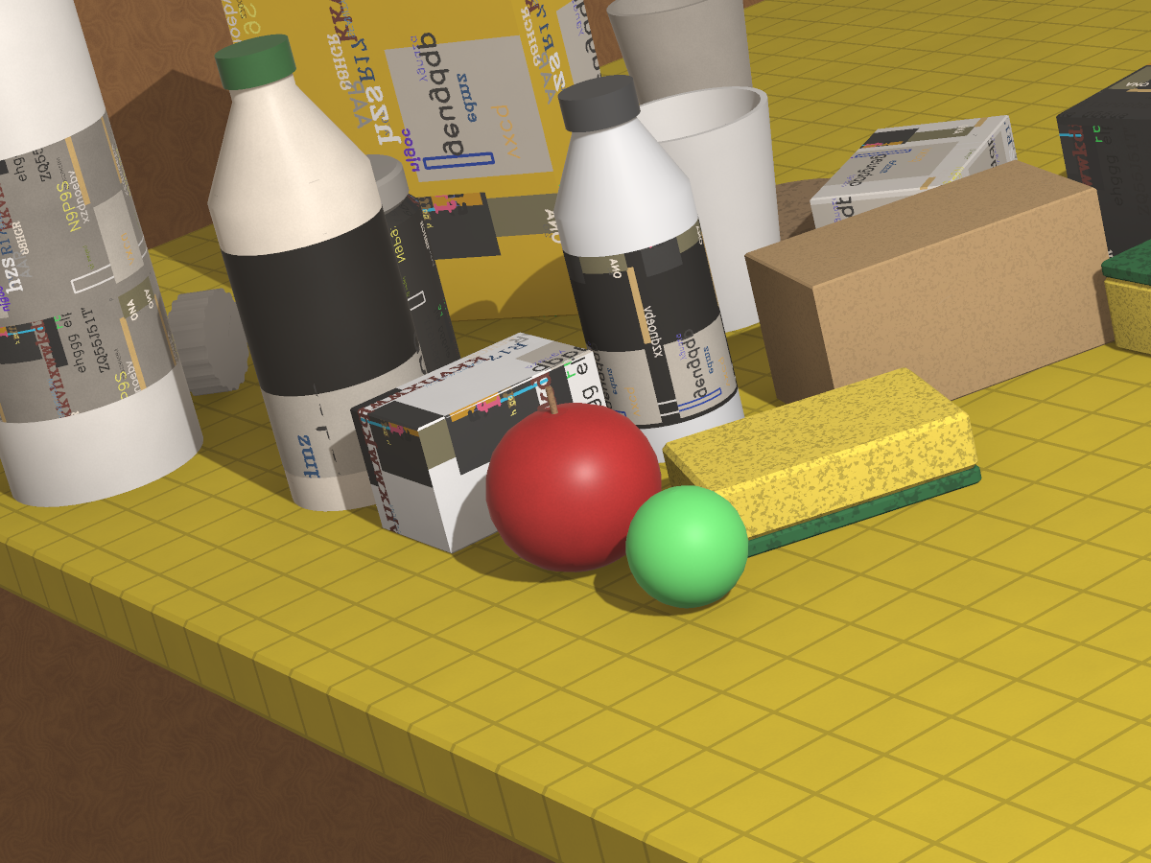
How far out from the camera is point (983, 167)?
4.632 feet

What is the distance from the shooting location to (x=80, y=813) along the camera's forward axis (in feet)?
5.908

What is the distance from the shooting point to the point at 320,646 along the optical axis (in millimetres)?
1141

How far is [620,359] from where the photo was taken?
122.1cm

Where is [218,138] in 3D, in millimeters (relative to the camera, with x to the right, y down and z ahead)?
(-204, -167, 1780)

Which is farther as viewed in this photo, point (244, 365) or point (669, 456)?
point (244, 365)

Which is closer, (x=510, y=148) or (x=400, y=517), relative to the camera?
(x=400, y=517)

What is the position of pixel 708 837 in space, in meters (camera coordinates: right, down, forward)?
(0.040, 0.122, 0.935)

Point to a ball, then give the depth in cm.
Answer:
(687, 547), 107.0 cm

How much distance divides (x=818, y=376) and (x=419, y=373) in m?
0.168

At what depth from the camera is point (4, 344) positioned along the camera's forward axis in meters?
1.329

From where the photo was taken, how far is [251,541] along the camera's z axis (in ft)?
4.132

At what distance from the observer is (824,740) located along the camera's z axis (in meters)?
0.977

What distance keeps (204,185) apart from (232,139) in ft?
1.812

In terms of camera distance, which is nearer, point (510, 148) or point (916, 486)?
point (916, 486)

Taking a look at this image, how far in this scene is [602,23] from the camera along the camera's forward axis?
191.4 cm

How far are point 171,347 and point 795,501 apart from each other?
36.0 centimetres

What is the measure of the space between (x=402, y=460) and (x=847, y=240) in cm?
19.7
